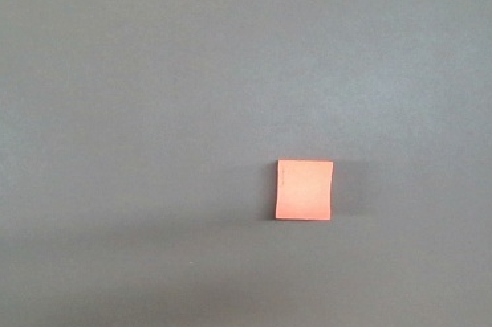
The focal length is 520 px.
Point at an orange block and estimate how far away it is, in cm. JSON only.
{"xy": [304, 192], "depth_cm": 55.2}
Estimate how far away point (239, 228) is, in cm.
62.0
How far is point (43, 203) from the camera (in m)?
0.625
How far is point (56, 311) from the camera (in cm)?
64.5
